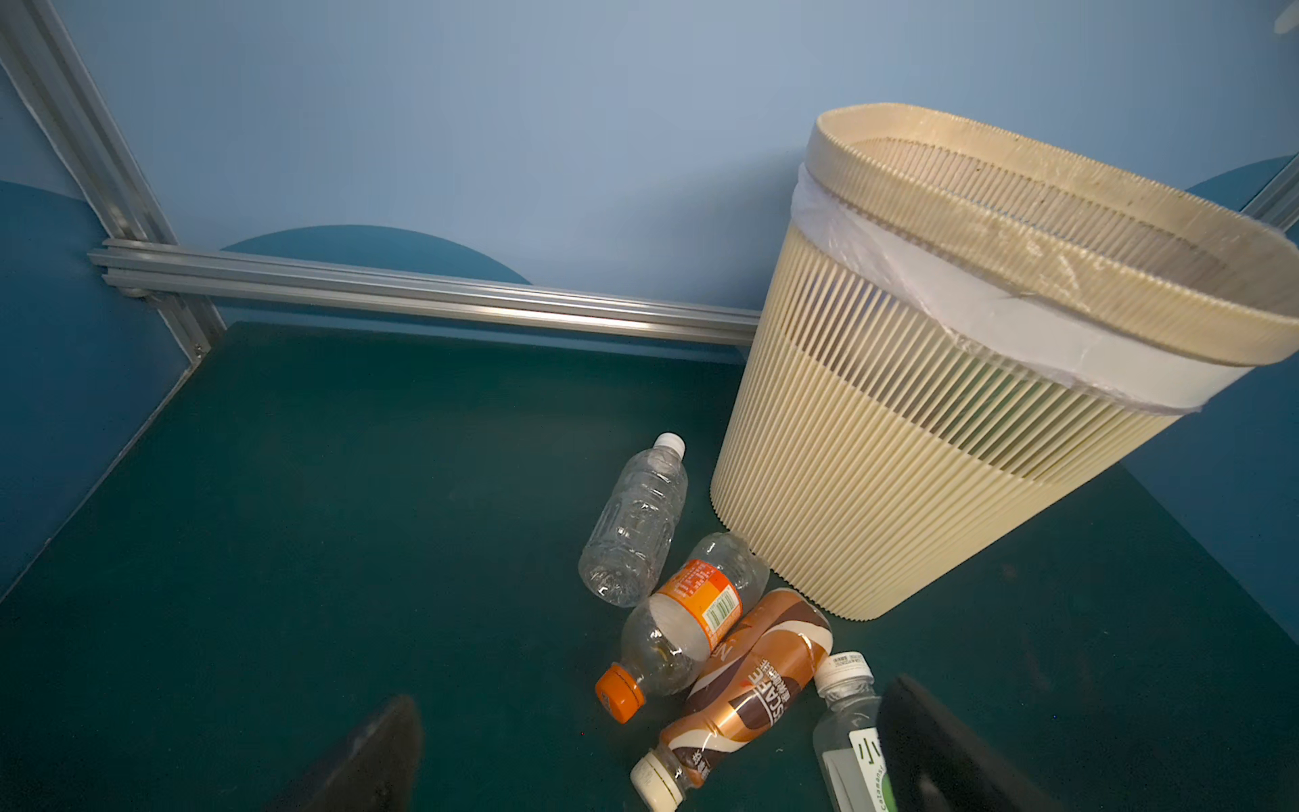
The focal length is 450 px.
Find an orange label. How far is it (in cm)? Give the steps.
Location: (697, 587)
Edges: (690, 614), (728, 580)
Size in the image = sqrt((728 - 690)**2 + (614 - 580)**2) = 51 px
Actual size ~ 3.7 cm
Distance = focal length * actual size / size in the image = 450 * 3.7 / 51 = 32.6 cm
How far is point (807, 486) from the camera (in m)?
0.332
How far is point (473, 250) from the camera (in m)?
0.475
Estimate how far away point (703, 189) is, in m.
0.454
